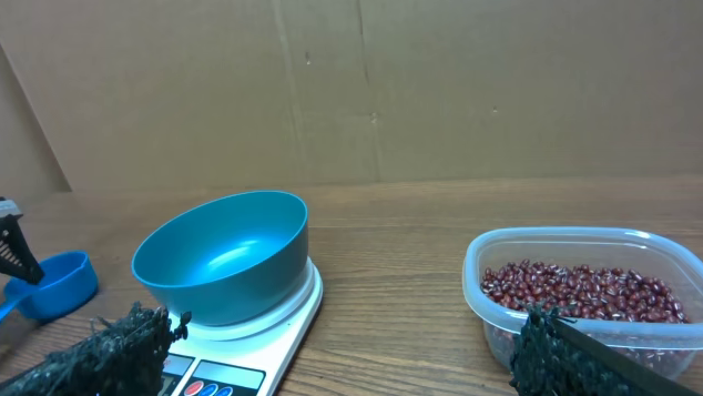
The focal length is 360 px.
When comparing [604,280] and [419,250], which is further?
[419,250]

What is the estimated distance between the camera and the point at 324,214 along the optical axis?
1.898ft

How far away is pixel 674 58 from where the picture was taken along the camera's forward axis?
18.64 inches

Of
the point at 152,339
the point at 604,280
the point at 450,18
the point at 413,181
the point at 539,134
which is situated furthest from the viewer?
the point at 413,181

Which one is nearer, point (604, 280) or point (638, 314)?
point (638, 314)

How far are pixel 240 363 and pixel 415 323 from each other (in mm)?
162

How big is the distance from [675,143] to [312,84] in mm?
555

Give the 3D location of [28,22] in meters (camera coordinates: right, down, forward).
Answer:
(-0.657, -0.356, 0.719)

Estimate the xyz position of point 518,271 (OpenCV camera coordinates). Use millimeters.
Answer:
(147, 64, 317)

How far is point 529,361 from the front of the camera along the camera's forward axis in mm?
93

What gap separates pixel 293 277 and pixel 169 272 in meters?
0.140

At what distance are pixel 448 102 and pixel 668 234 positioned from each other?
32.6 centimetres

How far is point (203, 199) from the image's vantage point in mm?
722

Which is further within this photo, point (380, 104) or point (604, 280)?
point (380, 104)

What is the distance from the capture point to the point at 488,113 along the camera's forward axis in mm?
564

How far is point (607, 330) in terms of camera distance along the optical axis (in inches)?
8.63

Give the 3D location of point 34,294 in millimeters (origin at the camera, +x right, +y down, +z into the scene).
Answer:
(-363, 111, 406)

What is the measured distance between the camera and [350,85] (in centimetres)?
60.2

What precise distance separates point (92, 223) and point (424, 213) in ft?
2.086

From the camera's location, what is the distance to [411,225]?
19.89 inches

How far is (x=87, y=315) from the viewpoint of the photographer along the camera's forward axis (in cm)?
42.8

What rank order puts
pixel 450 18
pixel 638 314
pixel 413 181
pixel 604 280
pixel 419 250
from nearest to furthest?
pixel 638 314
pixel 604 280
pixel 419 250
pixel 450 18
pixel 413 181

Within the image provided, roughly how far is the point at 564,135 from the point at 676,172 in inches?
6.48
